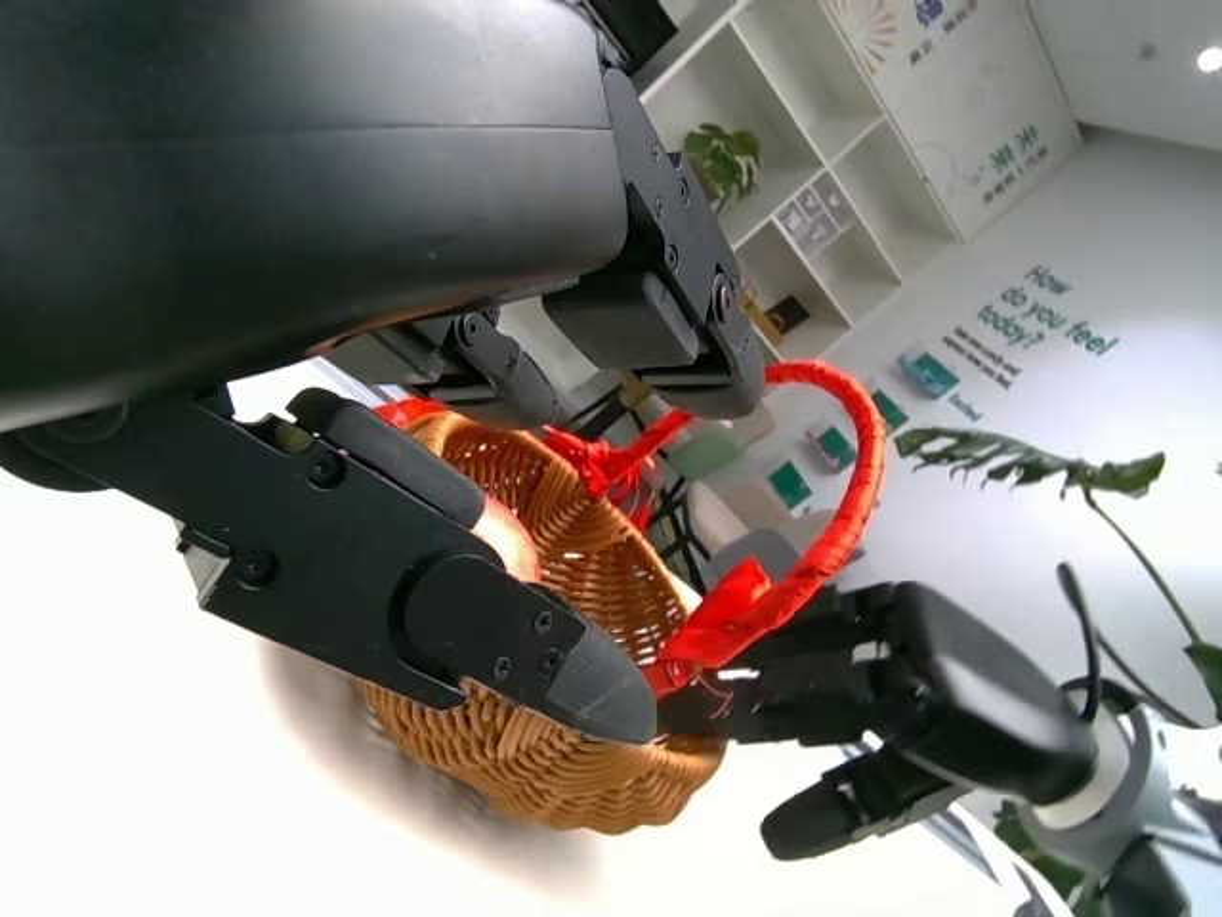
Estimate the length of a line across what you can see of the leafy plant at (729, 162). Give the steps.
Physical size: about 38.7 cm
Opposite edges: (711, 124), (746, 196)
Size in the image = sqrt((746 - 711)^2 + (196 - 124)^2) = 80 px
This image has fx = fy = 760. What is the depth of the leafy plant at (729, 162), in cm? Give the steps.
Depth = focal length * physical size / size in the image = 760 * 38.7 / 80 = 367.7 cm
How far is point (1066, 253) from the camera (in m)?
3.234
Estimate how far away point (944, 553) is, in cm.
285.6
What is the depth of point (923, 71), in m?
3.290
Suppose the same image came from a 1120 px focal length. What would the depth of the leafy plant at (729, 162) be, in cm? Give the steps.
Depth = focal length * physical size / size in the image = 1120 * 38.7 / 80 = 541.8 cm
